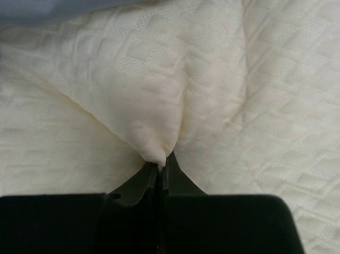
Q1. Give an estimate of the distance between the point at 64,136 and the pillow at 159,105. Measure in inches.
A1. It's about 2.4 inches.

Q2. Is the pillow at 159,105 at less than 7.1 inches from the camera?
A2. Yes.

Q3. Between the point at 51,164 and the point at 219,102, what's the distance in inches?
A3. About 4.2 inches apart.

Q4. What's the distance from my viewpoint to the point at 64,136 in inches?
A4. Depth: 4.9 inches.

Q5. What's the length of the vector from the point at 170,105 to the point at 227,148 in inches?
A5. Close to 1.8 inches.

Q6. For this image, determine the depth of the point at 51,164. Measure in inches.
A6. 4.9 inches.

